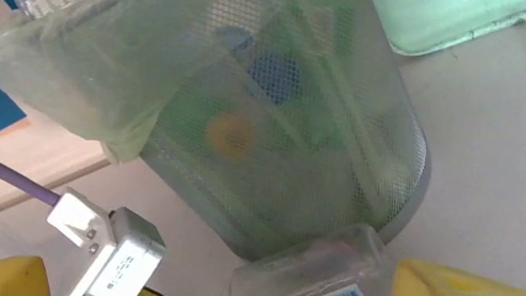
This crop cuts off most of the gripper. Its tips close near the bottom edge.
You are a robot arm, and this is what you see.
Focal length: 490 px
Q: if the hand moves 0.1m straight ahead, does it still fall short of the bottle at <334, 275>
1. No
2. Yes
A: 2
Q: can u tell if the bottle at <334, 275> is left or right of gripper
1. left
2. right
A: 2
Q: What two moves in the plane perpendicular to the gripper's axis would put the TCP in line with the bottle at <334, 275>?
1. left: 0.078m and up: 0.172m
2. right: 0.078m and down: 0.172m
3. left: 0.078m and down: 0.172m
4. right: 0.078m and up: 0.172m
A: 2
